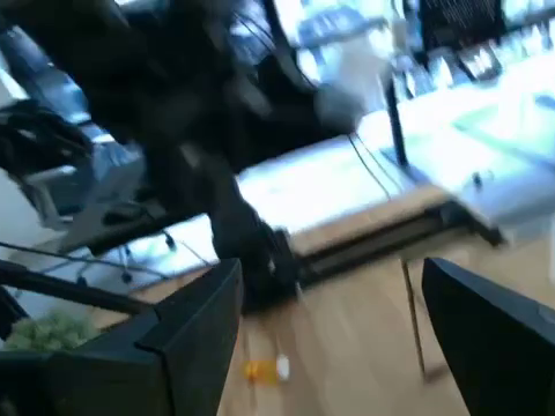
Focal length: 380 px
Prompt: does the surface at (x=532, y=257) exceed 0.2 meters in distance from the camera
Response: yep

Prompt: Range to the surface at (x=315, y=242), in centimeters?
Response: Around 73.8 centimeters.

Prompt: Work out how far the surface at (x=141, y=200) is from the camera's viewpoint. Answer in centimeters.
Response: 99.2 centimeters from the camera.

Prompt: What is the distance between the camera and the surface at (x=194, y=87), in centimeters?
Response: 26.7 centimeters or so.

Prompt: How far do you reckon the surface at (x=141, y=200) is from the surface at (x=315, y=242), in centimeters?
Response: Roughly 50.3 centimeters in a straight line.

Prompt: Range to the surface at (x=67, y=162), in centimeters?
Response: That's 242.1 centimeters.

